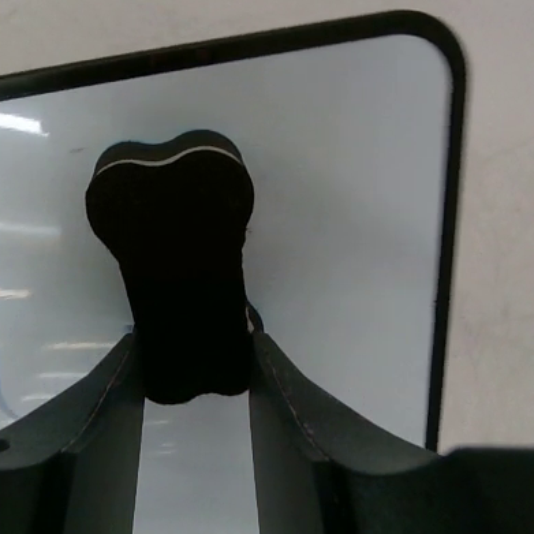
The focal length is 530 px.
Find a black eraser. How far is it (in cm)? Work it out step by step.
Position in the image: (172, 272)
Opposite edges: (161, 144), (201, 393)
Span in the image = sqrt((201 - 161)^2 + (393 - 144)^2) = 252 px
Actual span ≈ 7.1 cm
Depth = focal length * actual span / span in the image = 530 * 7.1 / 252 = 14.9 cm
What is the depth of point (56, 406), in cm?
9.4
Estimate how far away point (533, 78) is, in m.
0.29
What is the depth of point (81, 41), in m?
0.31
